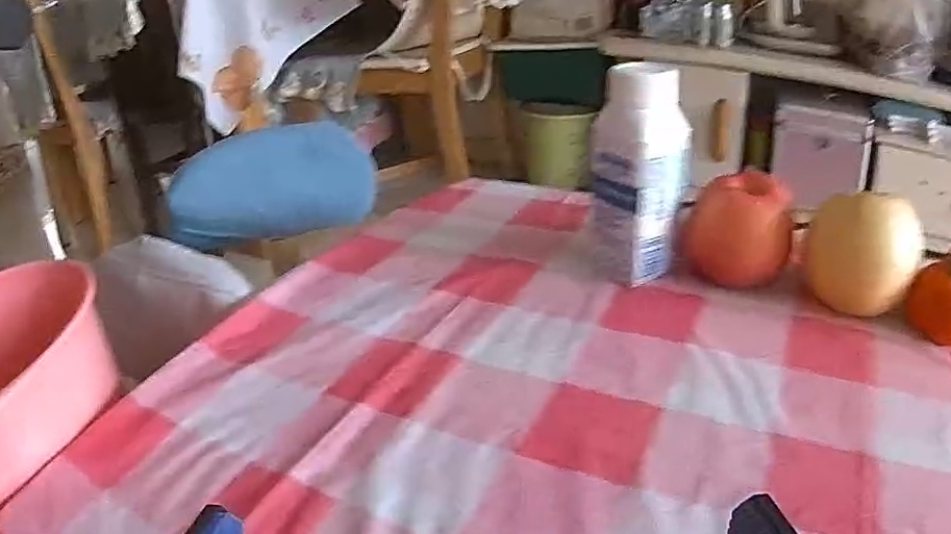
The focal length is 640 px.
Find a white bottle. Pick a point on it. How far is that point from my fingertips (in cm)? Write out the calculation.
Where the fingertips would meet: pixel (490, 508), depth ≈ 12.9 cm
White bottle: pixel (642, 175), depth ≈ 35.5 cm
Ahead = object depth - fingertip depth = 35.5 - 12.9 = 22.6 cm
Right of the fingertips ≈ 9.0 cm
Down from the fingertips ≈ -12.7 cm
Distance = √(ahead² + right² + down²) = √(22.6² + 9.0² + (-12.7)²) = 27.4 cm
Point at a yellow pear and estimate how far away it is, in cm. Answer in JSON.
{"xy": [866, 253], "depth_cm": 32.1}
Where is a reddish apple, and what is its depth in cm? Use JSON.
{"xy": [741, 232], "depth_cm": 36.0}
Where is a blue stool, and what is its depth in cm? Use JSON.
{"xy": [272, 196], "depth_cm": 71.6}
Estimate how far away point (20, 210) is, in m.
2.25
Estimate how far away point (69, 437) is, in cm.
29.4
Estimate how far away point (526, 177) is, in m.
1.72
